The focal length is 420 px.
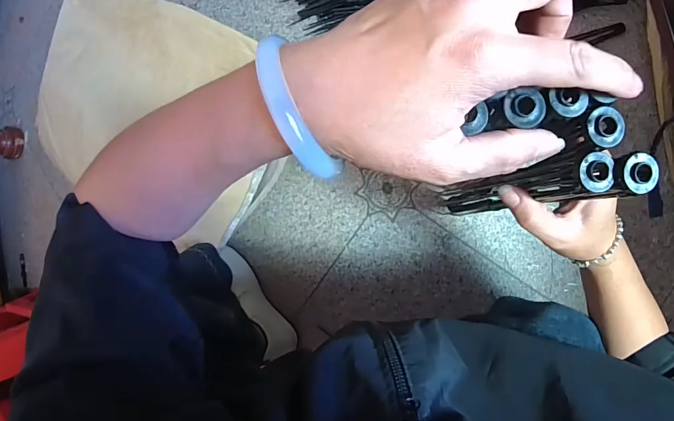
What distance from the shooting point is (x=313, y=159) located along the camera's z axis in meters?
0.169

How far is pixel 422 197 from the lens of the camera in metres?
0.707

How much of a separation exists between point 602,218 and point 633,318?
0.394ft

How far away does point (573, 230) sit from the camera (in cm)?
24.4

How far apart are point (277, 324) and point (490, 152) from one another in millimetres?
659

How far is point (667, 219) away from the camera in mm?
601

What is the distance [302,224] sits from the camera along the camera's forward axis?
766 millimetres

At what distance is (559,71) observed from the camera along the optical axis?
12.7cm

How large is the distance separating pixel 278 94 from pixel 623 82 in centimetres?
13.8

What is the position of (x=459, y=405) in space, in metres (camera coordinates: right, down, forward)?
(0.071, 0.131, 0.243)

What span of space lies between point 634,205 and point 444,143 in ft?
2.205

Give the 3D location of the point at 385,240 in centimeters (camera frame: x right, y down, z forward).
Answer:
(8.4, 5.3, 72.7)

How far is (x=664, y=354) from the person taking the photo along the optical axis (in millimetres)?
271

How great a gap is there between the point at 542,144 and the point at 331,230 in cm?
60.1

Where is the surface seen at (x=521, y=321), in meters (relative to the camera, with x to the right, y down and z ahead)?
(0.148, 0.099, 0.316)

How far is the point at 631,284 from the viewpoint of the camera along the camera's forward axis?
0.274 m

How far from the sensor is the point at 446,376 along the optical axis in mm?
259
